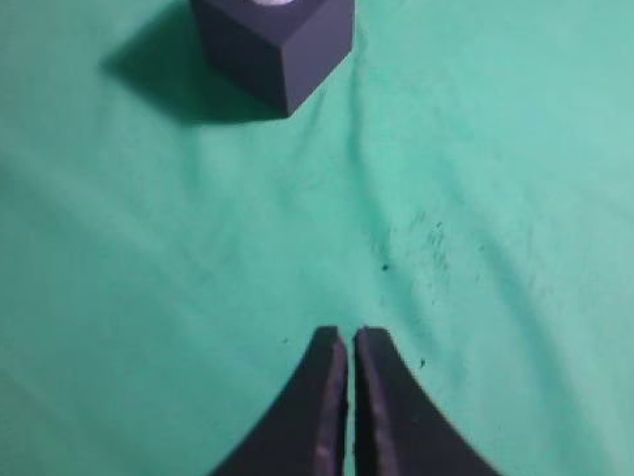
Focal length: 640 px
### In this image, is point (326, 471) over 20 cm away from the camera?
no

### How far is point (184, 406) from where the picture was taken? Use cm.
38.9 cm

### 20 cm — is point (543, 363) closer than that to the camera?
no

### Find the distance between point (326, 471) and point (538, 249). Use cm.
37.9 cm

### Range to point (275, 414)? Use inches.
3.4 in

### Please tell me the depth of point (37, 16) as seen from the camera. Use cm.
51.5 cm

